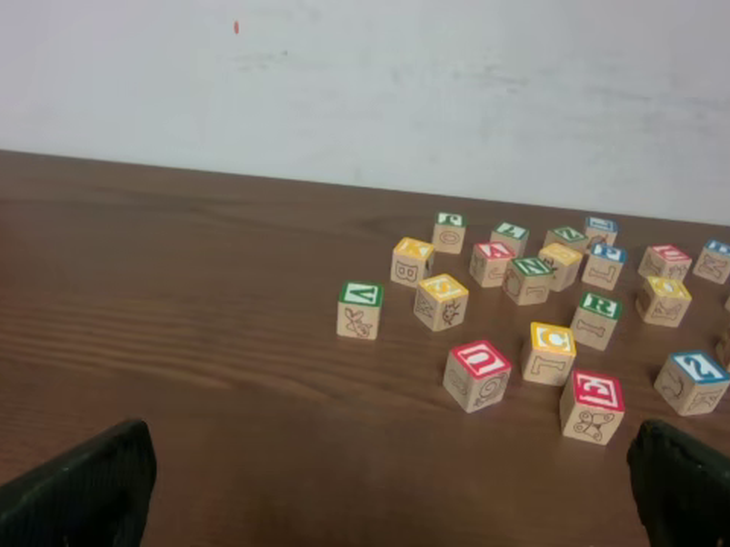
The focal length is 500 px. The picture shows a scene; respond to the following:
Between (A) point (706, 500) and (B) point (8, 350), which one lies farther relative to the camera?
(B) point (8, 350)

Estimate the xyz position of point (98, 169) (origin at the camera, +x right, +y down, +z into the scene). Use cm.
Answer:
(-32.0, -12.5, 60.7)

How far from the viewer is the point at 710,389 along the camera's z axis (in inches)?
12.17

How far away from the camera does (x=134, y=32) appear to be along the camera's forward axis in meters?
0.550

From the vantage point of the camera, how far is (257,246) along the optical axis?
47.2 centimetres

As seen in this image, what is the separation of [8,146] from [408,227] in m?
0.518

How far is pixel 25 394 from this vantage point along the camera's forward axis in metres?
0.306

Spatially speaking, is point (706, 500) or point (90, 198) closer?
point (706, 500)

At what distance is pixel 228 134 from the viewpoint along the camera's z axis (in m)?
0.599

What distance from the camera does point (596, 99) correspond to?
0.536 m

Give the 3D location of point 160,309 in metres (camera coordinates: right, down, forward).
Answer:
(-0.156, 0.027, 0.384)

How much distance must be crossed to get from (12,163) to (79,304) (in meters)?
0.342

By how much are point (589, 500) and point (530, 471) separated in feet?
0.111

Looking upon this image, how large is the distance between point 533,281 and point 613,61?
28.8 centimetres

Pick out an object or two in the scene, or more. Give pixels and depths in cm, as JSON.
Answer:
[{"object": "pale wall", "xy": [400, 76], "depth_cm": 54.5}]

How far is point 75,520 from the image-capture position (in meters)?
0.080

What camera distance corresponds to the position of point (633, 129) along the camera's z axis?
54.9 centimetres

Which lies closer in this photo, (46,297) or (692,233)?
(46,297)
